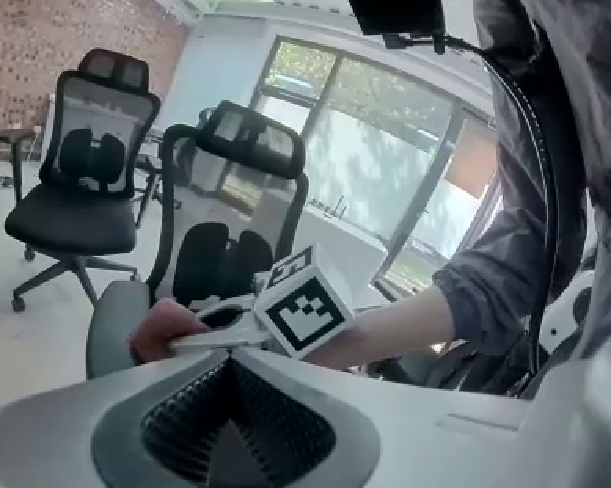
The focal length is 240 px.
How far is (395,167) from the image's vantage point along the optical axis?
3.043m

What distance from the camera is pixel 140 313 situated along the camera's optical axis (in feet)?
0.957

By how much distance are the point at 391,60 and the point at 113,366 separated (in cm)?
368.6

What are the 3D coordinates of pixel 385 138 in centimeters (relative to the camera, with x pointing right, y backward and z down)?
(107.5, -299.5, -131.6)

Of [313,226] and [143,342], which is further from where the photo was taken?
[313,226]

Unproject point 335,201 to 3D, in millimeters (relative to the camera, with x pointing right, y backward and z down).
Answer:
(404, -3224, -557)

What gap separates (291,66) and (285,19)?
2.161 ft

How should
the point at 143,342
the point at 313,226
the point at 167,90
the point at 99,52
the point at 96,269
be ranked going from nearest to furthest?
1. the point at 143,342
2. the point at 99,52
3. the point at 96,269
4. the point at 313,226
5. the point at 167,90

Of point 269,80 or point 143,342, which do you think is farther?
point 269,80

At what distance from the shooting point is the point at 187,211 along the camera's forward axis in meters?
0.583

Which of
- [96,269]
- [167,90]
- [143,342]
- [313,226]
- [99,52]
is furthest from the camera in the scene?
[167,90]

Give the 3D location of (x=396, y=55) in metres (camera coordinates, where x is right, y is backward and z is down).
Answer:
(1.258, -2.511, -2.225)

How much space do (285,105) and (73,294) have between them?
3323 mm

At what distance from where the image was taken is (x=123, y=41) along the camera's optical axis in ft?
5.874

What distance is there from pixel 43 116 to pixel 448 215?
4.971 metres

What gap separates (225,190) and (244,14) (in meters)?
3.643

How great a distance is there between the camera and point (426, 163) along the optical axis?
9.758 ft

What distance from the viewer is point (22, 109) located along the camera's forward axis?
3.479 ft

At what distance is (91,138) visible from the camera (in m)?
0.735

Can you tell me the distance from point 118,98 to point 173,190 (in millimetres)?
759

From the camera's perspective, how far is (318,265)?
0.196 meters

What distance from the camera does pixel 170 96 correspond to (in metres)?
2.980

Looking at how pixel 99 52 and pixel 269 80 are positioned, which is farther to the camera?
pixel 269 80
